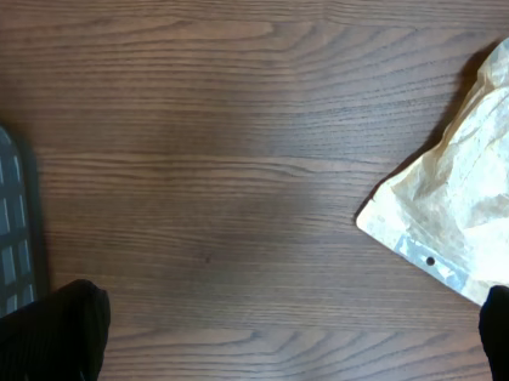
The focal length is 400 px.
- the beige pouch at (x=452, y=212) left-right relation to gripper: right
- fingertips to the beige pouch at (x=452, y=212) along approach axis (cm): 20.9
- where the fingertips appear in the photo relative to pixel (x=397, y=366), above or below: above
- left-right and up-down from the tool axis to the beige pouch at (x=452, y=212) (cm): right: 13.6 / down: 11.1
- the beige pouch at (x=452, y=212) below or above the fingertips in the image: above
